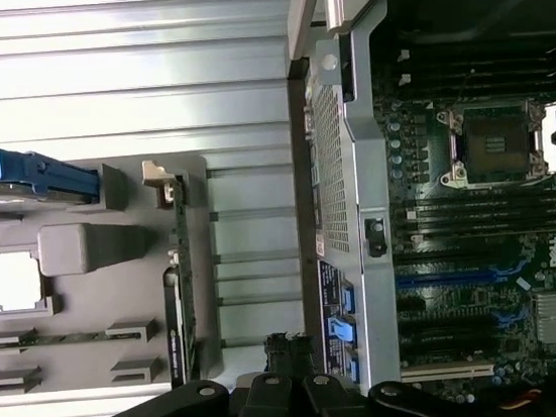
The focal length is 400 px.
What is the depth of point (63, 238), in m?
0.22
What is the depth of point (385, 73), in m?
0.35
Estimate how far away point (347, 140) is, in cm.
21.0
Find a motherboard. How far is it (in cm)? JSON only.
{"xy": [483, 121], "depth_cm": 34.9}
